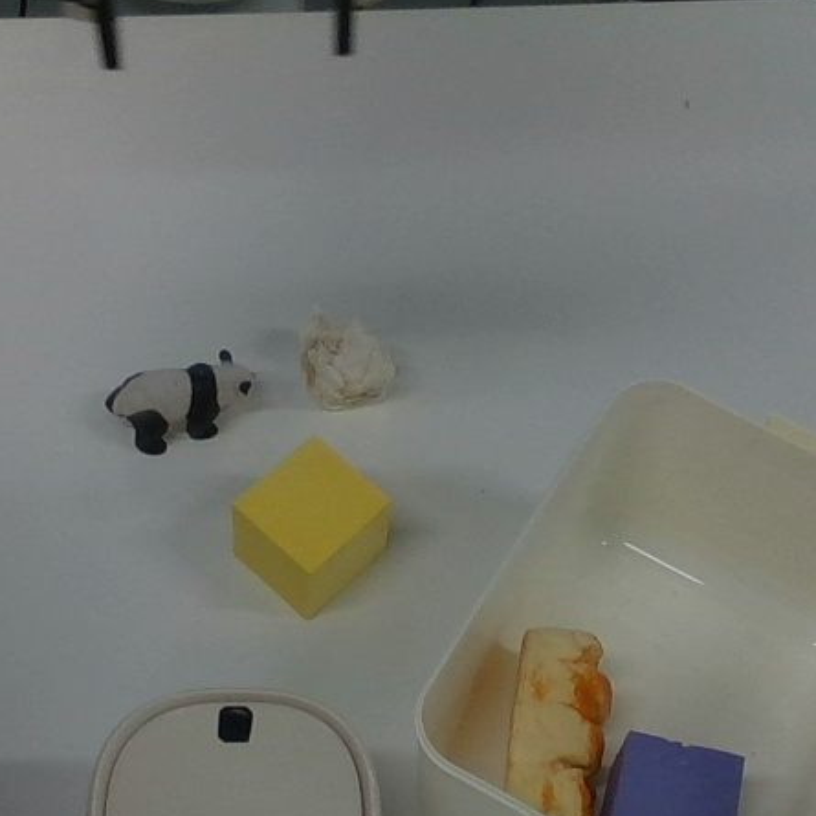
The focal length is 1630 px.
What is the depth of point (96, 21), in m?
0.633
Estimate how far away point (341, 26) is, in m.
0.638
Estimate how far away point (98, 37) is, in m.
0.641
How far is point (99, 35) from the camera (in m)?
0.634
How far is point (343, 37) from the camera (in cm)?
64.4
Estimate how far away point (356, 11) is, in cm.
63.8
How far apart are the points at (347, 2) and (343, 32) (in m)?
0.016
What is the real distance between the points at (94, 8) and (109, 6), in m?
0.007
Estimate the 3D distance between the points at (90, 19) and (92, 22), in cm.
0.3
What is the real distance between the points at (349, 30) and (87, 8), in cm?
10.2
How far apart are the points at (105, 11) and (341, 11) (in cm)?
9.1
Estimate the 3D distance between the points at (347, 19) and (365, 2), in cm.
0.9
